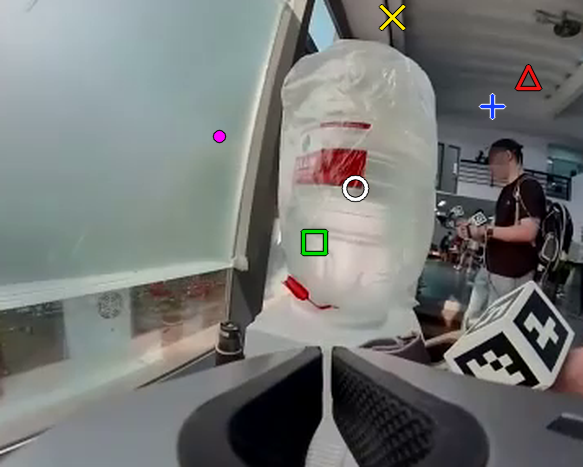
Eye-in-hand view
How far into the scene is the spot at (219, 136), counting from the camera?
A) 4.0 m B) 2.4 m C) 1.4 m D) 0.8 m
D) 0.8 m
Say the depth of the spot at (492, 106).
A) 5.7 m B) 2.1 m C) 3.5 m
B) 2.1 m
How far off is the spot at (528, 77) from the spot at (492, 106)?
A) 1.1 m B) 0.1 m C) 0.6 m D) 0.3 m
C) 0.6 m
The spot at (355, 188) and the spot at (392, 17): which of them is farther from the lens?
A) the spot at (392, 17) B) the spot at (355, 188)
A) the spot at (392, 17)
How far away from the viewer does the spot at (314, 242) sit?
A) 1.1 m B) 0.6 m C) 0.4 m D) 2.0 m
C) 0.4 m
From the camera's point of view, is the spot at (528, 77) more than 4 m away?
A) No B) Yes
A) No
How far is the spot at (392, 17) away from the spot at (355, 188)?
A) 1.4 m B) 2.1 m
B) 2.1 m
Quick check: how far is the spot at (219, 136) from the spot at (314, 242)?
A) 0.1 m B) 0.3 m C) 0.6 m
C) 0.6 m
